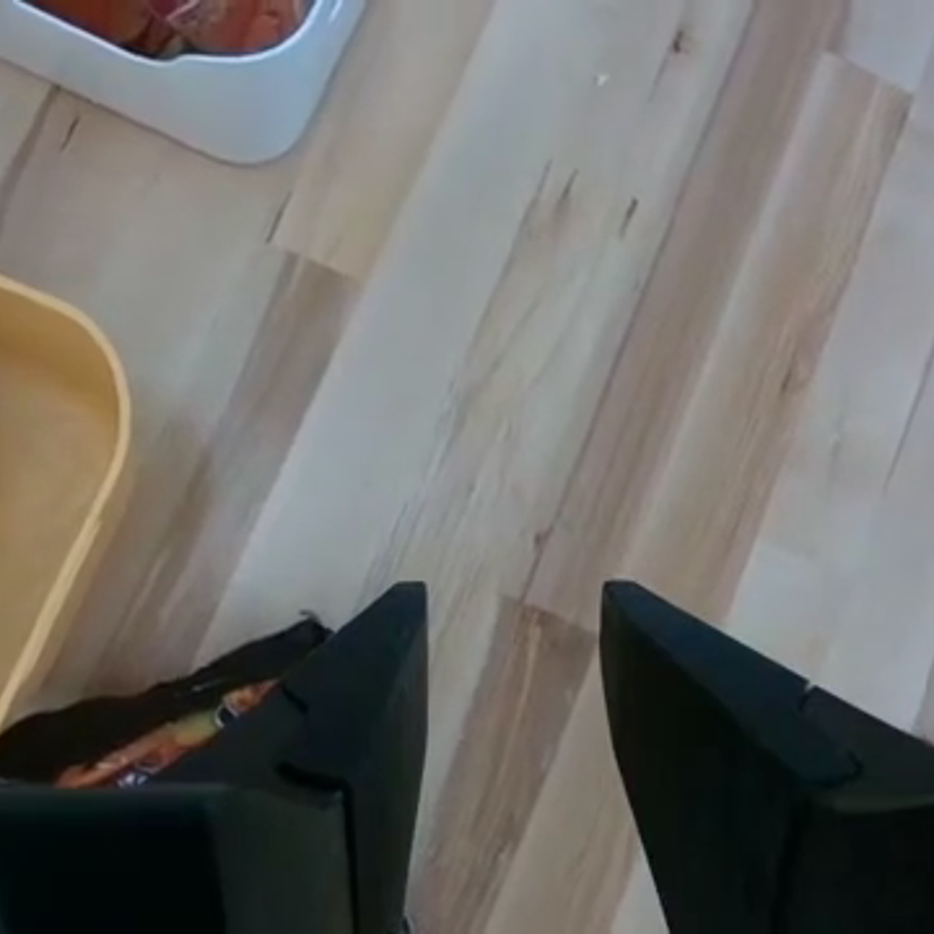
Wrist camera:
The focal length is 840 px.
Question: If the dark red-black Maruchan packet at pixel (102, 743) were knocked straight sideways toward the farther of the photo's left and right edges, which edge would it head for, left or right?
Answer: right

Question: Suppose a grasp at the current spot misses the dark red-black Maruchan packet at pixel (102, 743). Seen from the camera, which side of the dark red-black Maruchan packet at pixel (102, 743) did the empty grasp land on, left or right?
Answer: right

Question: Suppose a robot must pull the white bin at pixel (234, 105), not push it, so it lines up with the image centre. Which side of the white bin at pixel (234, 105) should the gripper hold, right or left?
Answer: right

